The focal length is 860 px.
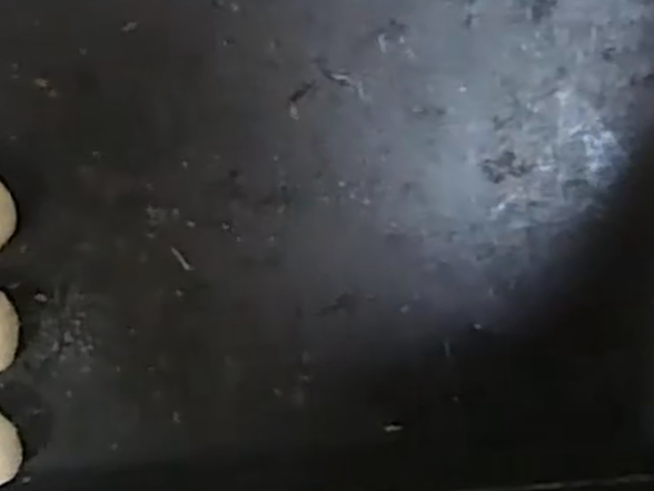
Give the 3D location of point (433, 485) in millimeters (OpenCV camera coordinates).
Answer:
(70, 158, 578)

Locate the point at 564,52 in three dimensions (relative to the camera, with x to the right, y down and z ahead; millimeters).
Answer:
(152, -123, 545)

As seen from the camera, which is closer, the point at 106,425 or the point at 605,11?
the point at 605,11

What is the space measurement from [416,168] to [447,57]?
0.07 m

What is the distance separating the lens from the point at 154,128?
1.884 ft

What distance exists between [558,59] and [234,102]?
0.698 ft

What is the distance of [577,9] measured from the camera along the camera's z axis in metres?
0.54

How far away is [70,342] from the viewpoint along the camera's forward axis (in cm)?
59.6

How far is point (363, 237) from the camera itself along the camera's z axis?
1.882 feet

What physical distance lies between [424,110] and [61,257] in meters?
0.26

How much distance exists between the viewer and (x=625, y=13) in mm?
540

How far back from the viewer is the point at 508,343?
22.64 inches

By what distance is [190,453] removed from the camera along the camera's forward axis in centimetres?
59.7

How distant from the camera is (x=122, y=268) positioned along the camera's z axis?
23.11 inches

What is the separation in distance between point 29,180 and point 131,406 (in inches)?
6.67

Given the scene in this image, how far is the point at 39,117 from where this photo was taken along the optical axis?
22.81 inches

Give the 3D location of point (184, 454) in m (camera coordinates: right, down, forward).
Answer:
(-0.097, 0.142, 0.597)

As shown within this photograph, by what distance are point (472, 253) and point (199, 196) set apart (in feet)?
0.61

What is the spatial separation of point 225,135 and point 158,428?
0.673 ft
